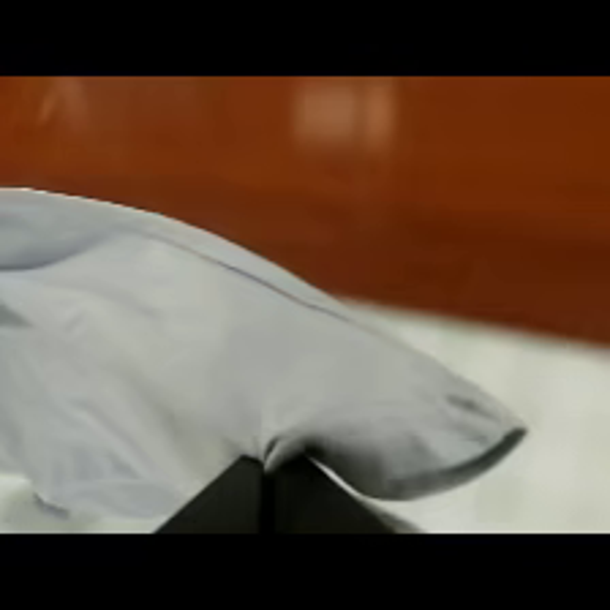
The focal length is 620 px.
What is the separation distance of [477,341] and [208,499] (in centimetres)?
55.2

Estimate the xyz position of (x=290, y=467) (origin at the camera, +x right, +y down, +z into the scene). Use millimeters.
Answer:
(7, 36, 173)

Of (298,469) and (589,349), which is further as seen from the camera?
(589,349)

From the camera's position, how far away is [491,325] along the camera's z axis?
2.127 feet

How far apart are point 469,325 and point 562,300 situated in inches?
3.61

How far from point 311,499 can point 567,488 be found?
50.3 centimetres

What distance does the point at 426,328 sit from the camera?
2.176ft

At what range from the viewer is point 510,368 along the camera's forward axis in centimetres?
62.3

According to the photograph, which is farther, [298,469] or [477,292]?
[477,292]

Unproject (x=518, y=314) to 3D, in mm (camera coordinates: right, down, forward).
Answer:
(258, -25, 636)

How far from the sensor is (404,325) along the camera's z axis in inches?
26.31

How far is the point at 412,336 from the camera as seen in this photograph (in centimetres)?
66.3

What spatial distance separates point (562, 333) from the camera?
624 millimetres

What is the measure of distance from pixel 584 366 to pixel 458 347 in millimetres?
118

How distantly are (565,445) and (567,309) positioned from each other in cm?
13.9

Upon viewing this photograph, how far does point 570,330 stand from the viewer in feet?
2.039

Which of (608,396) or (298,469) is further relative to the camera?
(608,396)

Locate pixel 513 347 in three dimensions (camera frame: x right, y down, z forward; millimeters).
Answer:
(252, 8, 635)

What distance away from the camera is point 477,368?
63.4cm

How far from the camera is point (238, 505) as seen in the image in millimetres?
143

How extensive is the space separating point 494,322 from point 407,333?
88 mm
